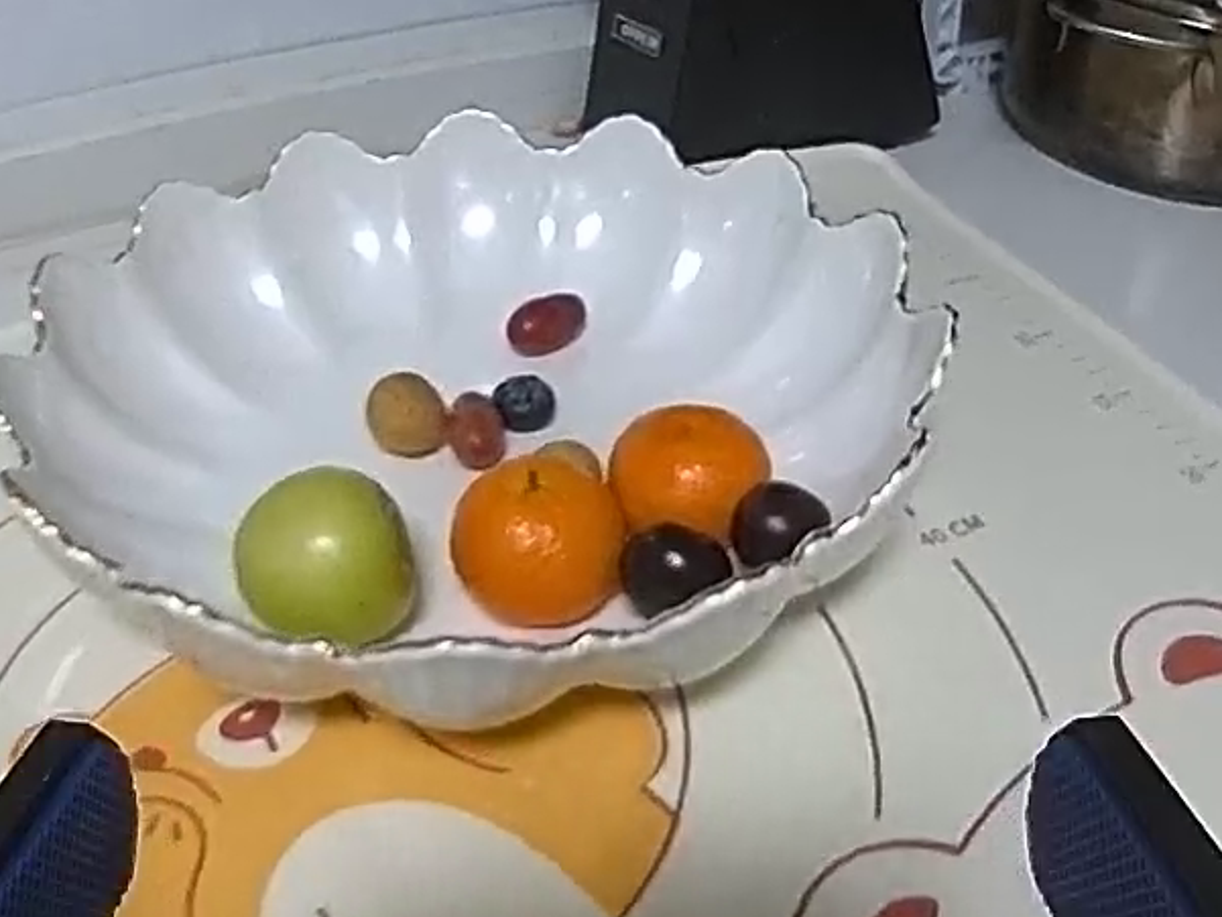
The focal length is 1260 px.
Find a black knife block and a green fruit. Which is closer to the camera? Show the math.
Black knife block: at (769, 25), depth ≈ 56.0 cm
Green fruit: at (318, 547), depth ≈ 31.0 cm
Compare the depths: 31.0 < 56.0
Closer: green fruit
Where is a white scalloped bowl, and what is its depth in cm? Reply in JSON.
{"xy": [194, 364], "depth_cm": 42.5}
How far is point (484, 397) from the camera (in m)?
0.408
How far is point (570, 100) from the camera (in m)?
0.659
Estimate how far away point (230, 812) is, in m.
0.295
